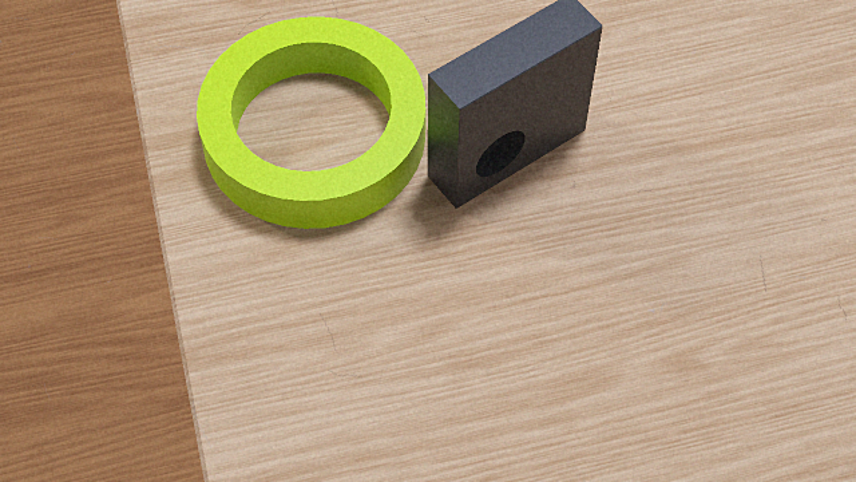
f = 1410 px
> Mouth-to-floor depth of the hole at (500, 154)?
about 1 cm
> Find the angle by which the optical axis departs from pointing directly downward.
about 31 deg
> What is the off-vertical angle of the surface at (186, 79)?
about 90 deg
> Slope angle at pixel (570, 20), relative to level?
about 0 deg
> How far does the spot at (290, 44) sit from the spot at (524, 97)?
about 13 cm
